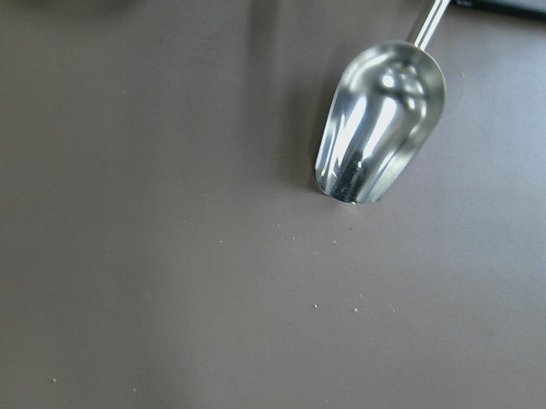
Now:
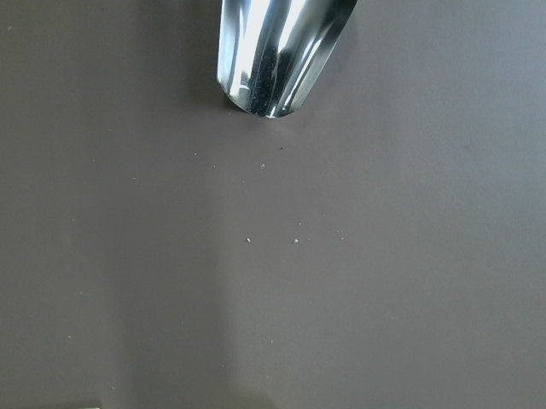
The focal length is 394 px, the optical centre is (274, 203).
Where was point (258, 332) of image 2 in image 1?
[315, 392]
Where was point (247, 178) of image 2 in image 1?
[320, 251]
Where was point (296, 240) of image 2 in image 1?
[356, 309]
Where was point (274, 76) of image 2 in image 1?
[358, 170]
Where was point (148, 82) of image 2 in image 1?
[245, 158]
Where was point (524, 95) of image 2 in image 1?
[534, 208]
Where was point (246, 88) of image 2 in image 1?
[334, 177]
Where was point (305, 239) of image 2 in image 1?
[363, 309]
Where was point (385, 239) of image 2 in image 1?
[426, 314]
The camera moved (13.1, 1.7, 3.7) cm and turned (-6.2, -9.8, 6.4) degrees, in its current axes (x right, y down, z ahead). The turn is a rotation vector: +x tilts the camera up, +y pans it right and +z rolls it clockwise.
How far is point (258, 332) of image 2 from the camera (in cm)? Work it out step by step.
Match in image 1: (315, 392)
Lens distortion: small
Without the rotation = (315, 392) rotated by (6.2, 9.8, -6.4) degrees = (400, 338)
Shift in x = 400 - 258 = 142 px
Pixels from centre = 400 - 274 = 126 px
Depth = (focal length * move right - pixels from centre * move ahead) / shift = (394 * 13.1 - 126 * 3.7) / 142 = (5161.4 - 466.2) / 142 = 4695.2 / 142 = 33.1 cm
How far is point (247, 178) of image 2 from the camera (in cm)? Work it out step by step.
Match in image 1: (320, 251)
Lens distortion: small
Without the rotation = (320, 251) rotated by (6.2, 9.8, -6.4) degrees = (393, 200)
Shift in x = 393 - 247 = 146 px
Pixels from centre = 393 - 274 = 119 px
Depth = (focal length * move right - pixels from centre * move ahead) / shift = (394 * 13.1 - 119 * 3.7) / 146 = (5161.4 - 440.3) / 146 = 4721.1 / 146 = 32.3 cm
